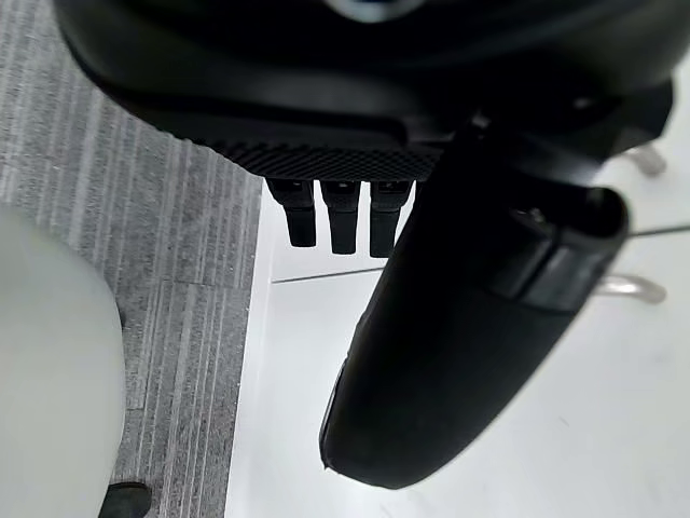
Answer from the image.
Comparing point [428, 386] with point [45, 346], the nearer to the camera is point [428, 386].
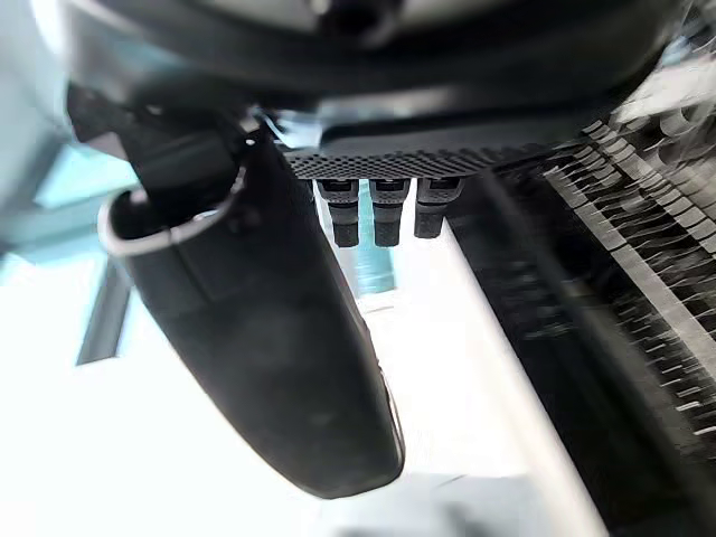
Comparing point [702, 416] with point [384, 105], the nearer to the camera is point [384, 105].
